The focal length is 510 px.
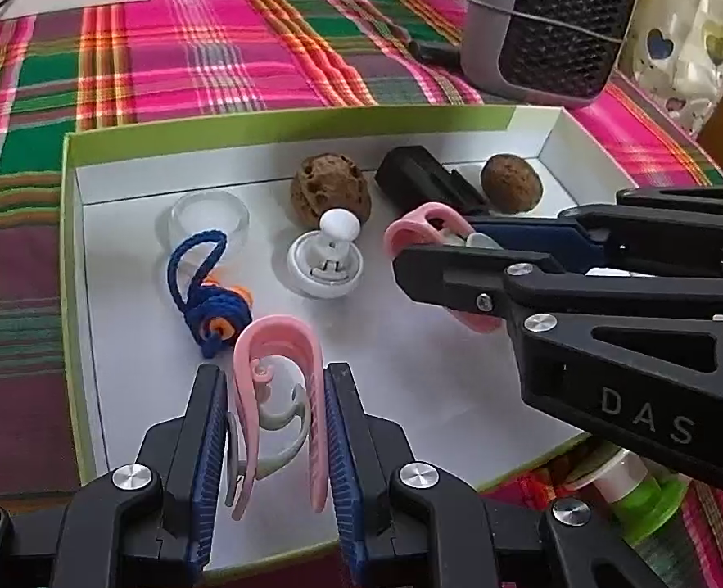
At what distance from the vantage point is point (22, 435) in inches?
4.64

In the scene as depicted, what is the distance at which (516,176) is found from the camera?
0.212 metres

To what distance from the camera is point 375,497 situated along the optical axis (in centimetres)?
7.8

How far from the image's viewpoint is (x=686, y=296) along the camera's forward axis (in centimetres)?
8.9

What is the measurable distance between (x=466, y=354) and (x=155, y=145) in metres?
0.134

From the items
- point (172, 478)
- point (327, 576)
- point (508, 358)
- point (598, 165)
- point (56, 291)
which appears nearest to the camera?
point (172, 478)

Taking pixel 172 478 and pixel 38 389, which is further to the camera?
pixel 38 389

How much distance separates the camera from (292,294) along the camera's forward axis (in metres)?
0.172

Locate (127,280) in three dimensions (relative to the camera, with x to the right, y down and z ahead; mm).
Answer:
(-79, -4, 158)

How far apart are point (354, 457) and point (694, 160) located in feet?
1.367

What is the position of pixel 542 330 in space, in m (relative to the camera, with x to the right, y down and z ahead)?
(0.036, 0.008, 0.096)

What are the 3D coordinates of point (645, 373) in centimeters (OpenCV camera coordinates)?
(4.9, 1.4, 7.5)

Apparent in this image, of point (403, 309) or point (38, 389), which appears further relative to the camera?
point (403, 309)

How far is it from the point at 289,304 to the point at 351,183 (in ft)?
0.156

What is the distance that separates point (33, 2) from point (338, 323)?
317mm

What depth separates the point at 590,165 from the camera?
0.778 feet

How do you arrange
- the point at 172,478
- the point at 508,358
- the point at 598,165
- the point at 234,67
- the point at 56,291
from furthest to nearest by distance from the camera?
the point at 234,67
the point at 598,165
the point at 508,358
the point at 56,291
the point at 172,478

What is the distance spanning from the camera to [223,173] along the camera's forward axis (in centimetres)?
18.8

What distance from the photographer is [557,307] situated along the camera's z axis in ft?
0.355

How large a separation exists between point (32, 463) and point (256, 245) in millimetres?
108

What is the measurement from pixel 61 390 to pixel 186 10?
0.942 feet

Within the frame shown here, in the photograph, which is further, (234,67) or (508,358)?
(234,67)

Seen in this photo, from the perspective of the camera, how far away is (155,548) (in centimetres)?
6.6
